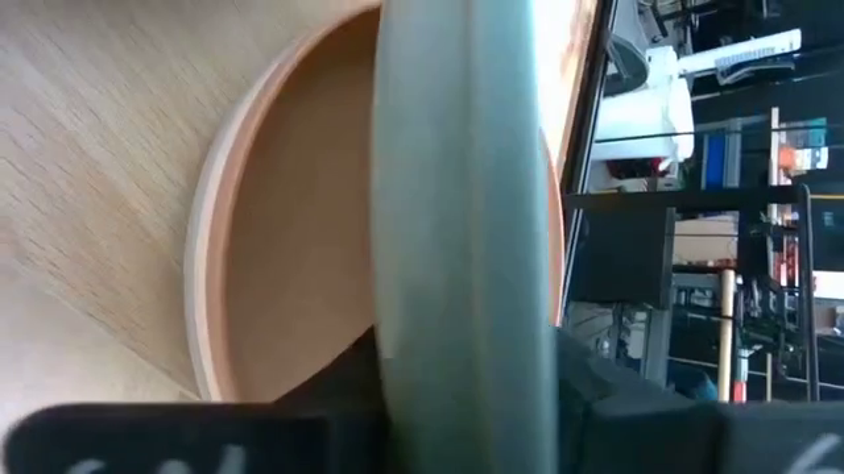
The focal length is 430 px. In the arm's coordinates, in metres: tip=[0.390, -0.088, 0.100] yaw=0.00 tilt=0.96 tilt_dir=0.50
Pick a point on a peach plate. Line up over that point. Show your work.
Peach plate: at (284, 237)
Going straight down, the gripper lands at: (307, 296)
Gap right in the image ≈ -0.010 m
Gap up in the image ≈ 0.020 m
Image right, in the arm's axes = (cos(yaw), sin(yaw)) = (cos(0.00), sin(0.00)) = (1.000, 0.000)
Image up, in the arm's axes = (-sin(yaw), cos(yaw)) = (0.000, 1.000)
Move = gap right · image right + gap up · image up = -0.010 · (1.000, 0.000) + 0.020 · (0.000, 1.000) = (-0.010, 0.020) m
New position = tip + move = (0.390, -0.088) + (-0.010, 0.020) = (0.380, -0.068) m
Distance to move = √((-0.010)² + 0.020²) = 0.022 m
Lined up before moving (within 0.02 m)? 0.022 ≥ 0.02, so no
